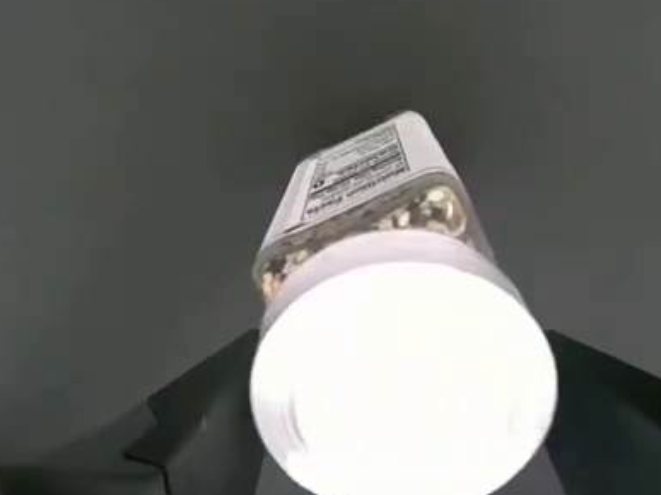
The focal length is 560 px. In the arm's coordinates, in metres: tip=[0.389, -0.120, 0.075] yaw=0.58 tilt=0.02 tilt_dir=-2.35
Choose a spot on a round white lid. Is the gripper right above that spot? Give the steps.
Round white lid: at (403, 381)
Where the gripper would land: (399, 351)
Offset right in the image ≈ -0.002 m
Offset up in the image ≈ 0.012 m (measured in the arm's xy plane; from this camera angle, the point appears below the landing spot)
Image right, in the arm's axes = (cos(yaw), sin(yaw)) = (cos(0.58), sin(0.58)) = (0.836, 0.548)
Image up, in the arm's axes = (-sin(yaw), cos(yaw)) = (-0.548, 0.836)
Move = offset right × image right + offset up × image up = -0.002 × (0.836, 0.548) + 0.012 × (-0.548, 0.836) = (-0.008, 0.009) m
Target = tip + move = (0.389, -0.120) + (-0.008, 0.009) = (0.381, -0.111) m
Distance to move = √((-0.008)² + 0.009²) = 0.012 m
Lined up (within 0.02 m)? 0.012 < 0.02, so yes
